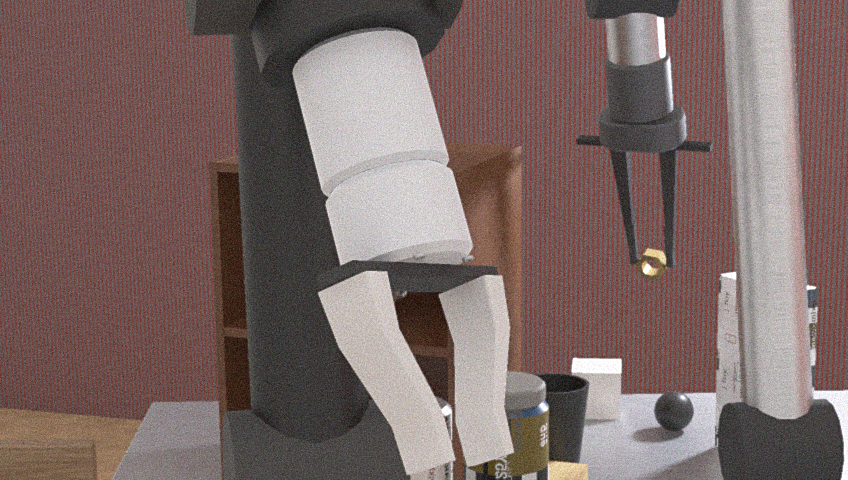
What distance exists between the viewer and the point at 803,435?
1065 millimetres

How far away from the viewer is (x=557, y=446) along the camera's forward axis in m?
1.369

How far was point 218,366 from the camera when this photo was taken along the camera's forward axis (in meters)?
1.346

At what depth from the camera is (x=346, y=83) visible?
635 millimetres

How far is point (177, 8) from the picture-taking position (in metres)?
4.261

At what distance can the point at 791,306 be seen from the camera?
1.077 metres

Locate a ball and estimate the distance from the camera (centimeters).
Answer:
(673,411), 150.1 centimeters

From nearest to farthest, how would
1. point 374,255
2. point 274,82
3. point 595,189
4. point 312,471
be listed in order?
point 374,255 < point 274,82 < point 312,471 < point 595,189

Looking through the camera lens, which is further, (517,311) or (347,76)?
(517,311)

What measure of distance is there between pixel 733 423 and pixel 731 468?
35 millimetres

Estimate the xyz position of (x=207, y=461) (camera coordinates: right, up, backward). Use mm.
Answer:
(-208, -213, -1450)

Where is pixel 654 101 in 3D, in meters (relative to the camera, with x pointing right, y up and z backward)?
(0.207, 0.124, -1.354)

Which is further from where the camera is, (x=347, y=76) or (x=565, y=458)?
(x=565, y=458)

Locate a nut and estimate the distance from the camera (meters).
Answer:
[649,271], 1.462 meters

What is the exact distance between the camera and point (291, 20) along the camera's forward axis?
634 millimetres

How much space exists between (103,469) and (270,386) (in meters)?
3.248

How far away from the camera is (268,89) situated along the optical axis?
101.3 cm

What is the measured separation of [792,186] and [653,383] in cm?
303.8

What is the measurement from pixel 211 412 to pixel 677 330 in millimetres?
2587
